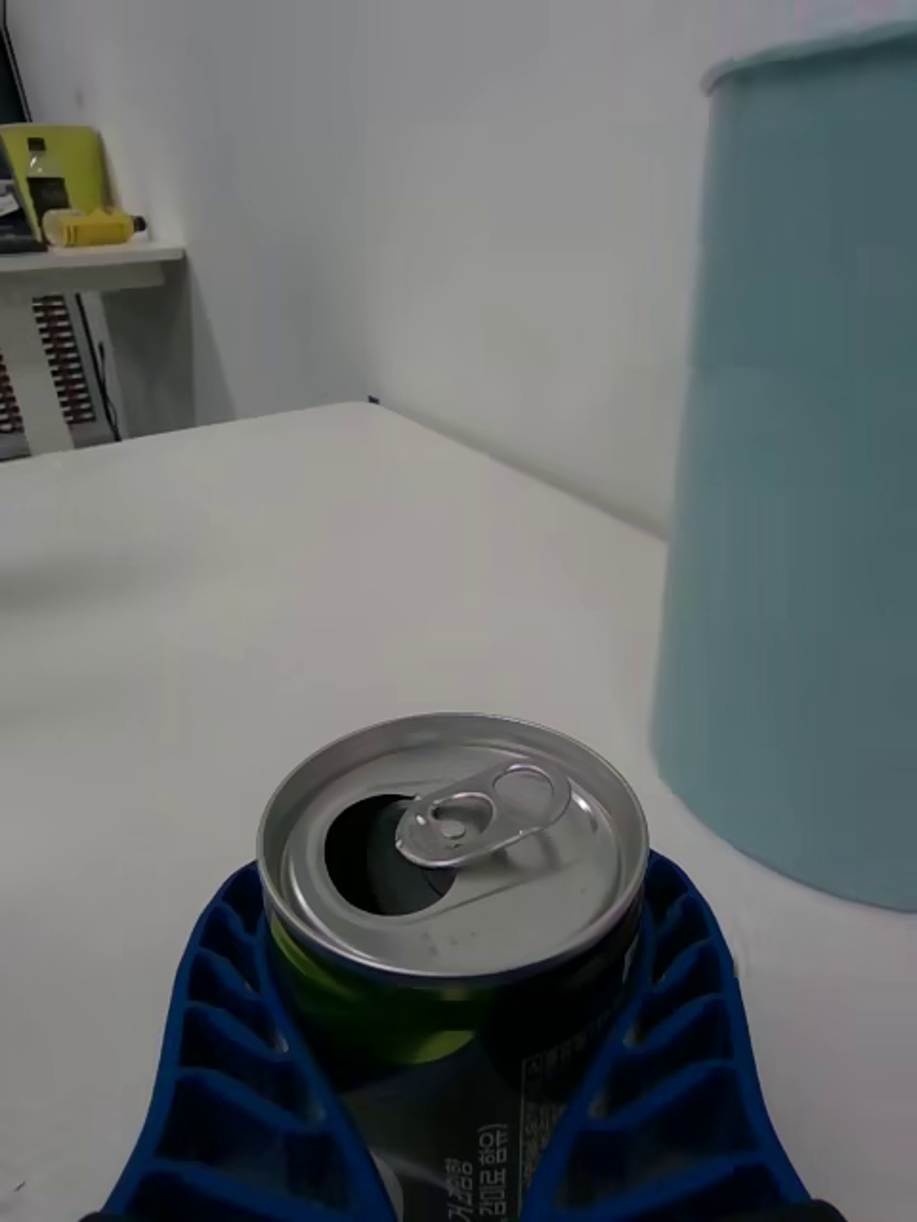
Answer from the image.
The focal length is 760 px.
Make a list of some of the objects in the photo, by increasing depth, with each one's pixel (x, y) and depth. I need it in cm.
1. light blue bin: [786, 699], 21.8 cm
2. yellow bottle: [109, 226], 141.2 cm

